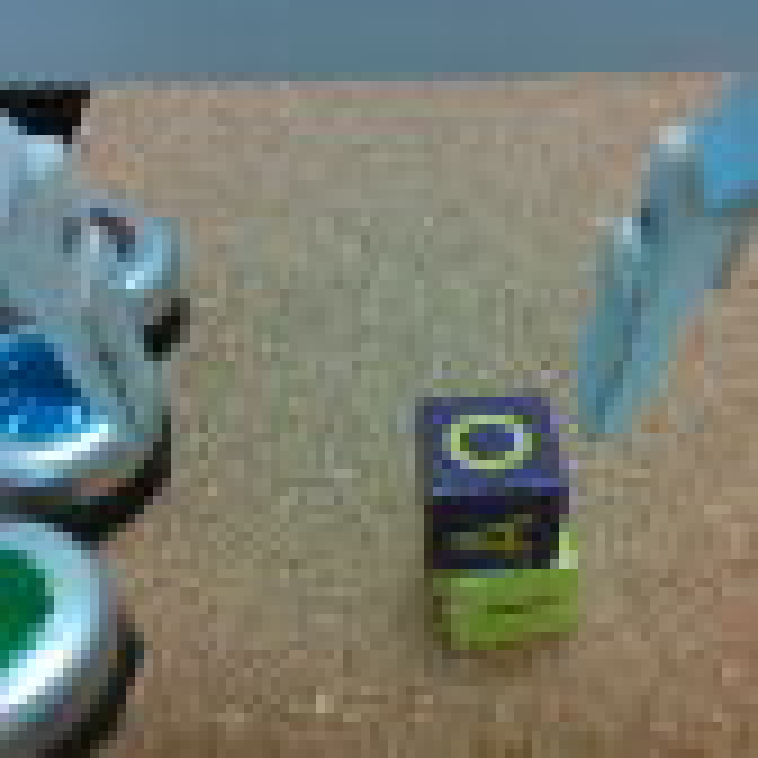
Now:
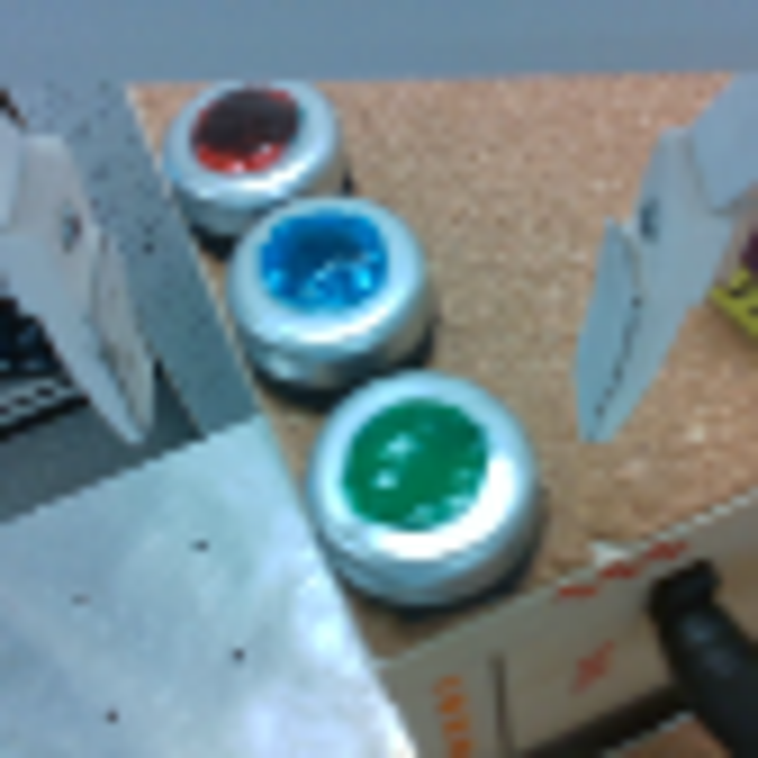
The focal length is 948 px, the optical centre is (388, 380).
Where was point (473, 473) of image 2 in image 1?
[7, 649]
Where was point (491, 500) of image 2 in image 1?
[7, 687]
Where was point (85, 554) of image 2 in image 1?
out of view
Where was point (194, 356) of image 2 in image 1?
hidden
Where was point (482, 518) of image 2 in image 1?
out of view
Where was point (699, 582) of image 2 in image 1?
out of view
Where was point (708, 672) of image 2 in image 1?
out of view
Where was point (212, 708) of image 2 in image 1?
out of view
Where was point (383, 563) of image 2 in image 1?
out of view
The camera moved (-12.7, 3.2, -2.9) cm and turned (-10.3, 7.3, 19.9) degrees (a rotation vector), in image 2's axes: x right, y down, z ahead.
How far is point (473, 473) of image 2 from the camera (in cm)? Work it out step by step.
Same point in image 1: (7, 649)
Lens distortion: small
With the camera's turn undone = (7, 649) rotated by (10.3, -7.3, -19.9) degrees = (-28, 618)
Parallax in x = -28 − 473 = -501 px
Pixels from centre = -28 − 388 = -416 px
Depth = (focal length × move right − pixels from centre × move ahead) / parallax = (948 × (-12.7) − (-416) × (-2.9)) / (-501) = (-12039.6 − 1206.4) / (-501) = -13246 / (-501) = 26.4 cm
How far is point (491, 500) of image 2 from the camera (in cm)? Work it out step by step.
Same point in image 1: (7, 687)
Lens distortion: small
With the camera's turn undone = (7, 687) rotated by (10.3, -7.3, -19.9) degrees = (-13, 651)
Parallax in x = -13 − 491 = -504 px
Pixels from centre = -13 − 388 = -401 px
Depth = (focal length × move right − pixels from centre × move ahead) / parallax = (948 × (-12.7) − (-401) × (-2.9)) / (-504) = (-12039.6 − 1162.9) / (-504) = -13202.5 / (-504) = 26.2 cm
